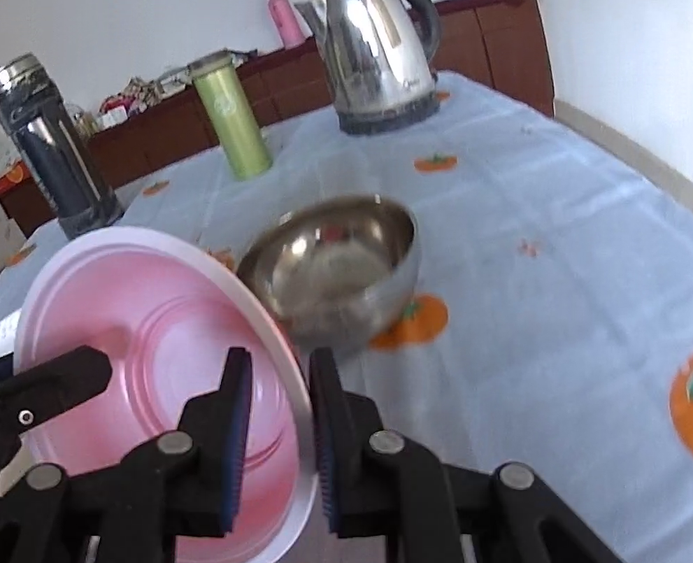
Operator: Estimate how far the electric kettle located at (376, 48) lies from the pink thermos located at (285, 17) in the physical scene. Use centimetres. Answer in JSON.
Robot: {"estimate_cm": 195.3}
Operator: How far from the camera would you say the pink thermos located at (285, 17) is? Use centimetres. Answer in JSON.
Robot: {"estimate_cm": 205.4}
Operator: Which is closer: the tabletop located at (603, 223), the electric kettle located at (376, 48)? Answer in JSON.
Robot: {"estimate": "tabletop"}
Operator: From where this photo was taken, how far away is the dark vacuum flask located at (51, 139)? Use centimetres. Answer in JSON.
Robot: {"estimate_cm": 51.9}
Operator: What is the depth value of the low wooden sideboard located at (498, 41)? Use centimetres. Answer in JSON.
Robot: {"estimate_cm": 200.5}
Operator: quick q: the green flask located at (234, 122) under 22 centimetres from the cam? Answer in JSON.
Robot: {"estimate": false}
